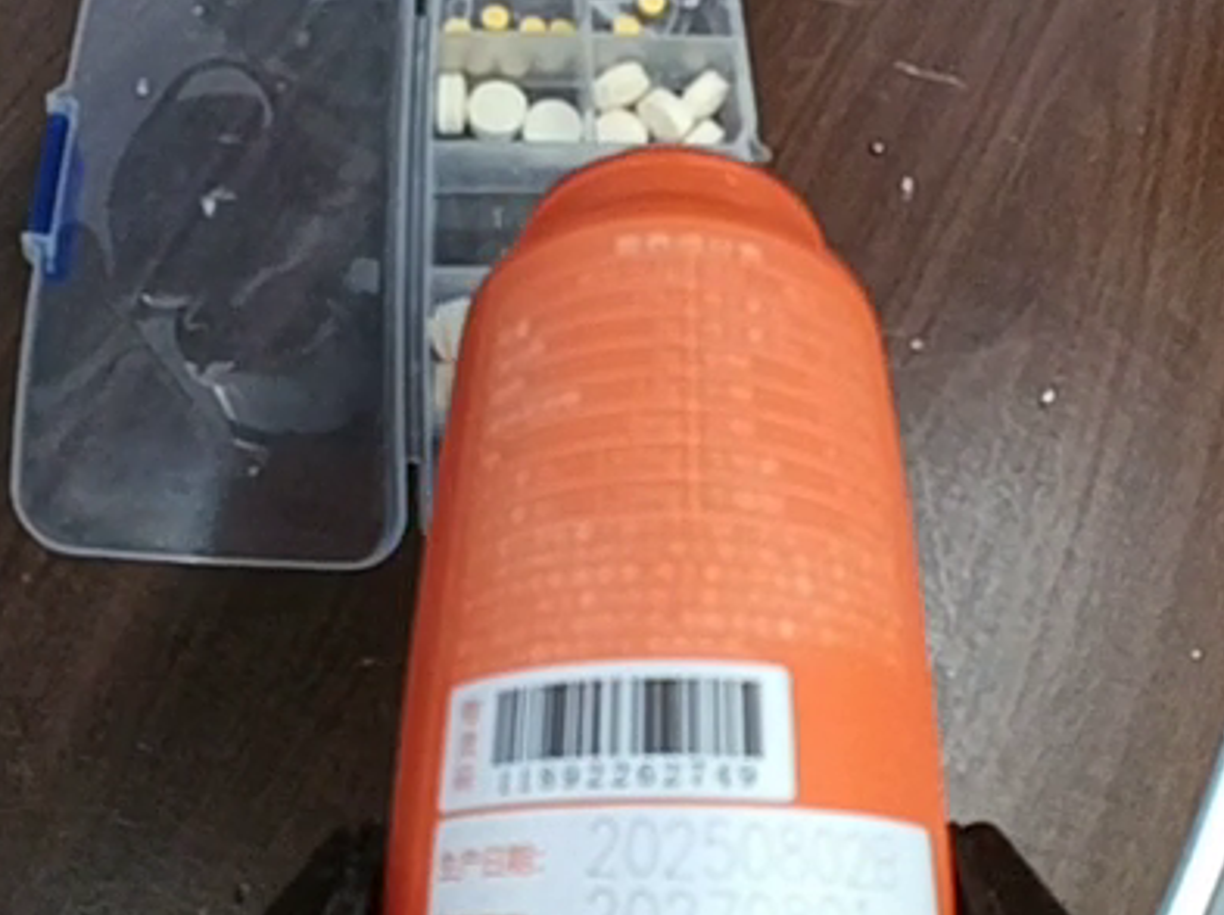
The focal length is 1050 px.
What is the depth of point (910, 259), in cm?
21.8
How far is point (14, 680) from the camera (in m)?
0.163
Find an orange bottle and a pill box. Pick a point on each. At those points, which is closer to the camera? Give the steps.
Orange bottle: pixel (671, 848), depth ≈ 6.6 cm
Pill box: pixel (256, 225), depth ≈ 19.6 cm
Comparison: 6.6 < 19.6
Closer to the camera: orange bottle
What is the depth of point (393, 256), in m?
0.198
